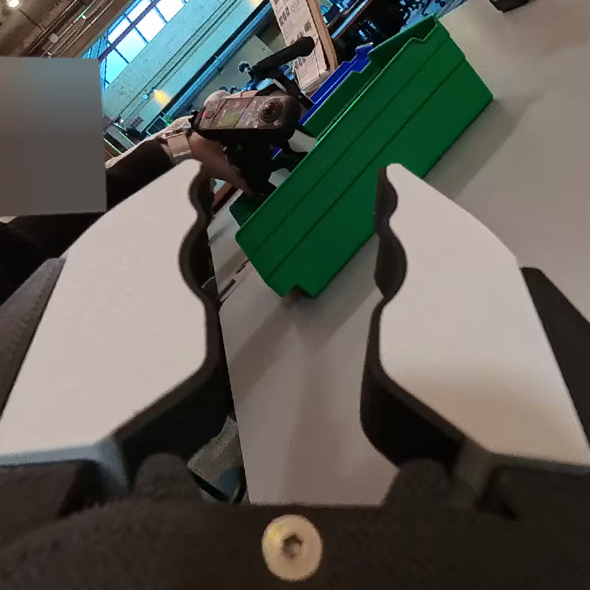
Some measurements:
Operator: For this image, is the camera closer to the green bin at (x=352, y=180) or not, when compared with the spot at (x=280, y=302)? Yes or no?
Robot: yes
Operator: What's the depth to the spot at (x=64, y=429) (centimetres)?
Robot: Looks like 7.0cm.
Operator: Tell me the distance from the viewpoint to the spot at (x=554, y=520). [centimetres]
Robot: Maybe 6.3cm.
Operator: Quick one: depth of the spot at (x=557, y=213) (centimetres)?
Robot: Approximately 28.6cm.
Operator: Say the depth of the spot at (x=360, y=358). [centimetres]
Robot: Maybe 36.3cm.
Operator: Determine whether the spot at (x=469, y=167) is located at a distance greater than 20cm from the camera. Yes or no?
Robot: yes
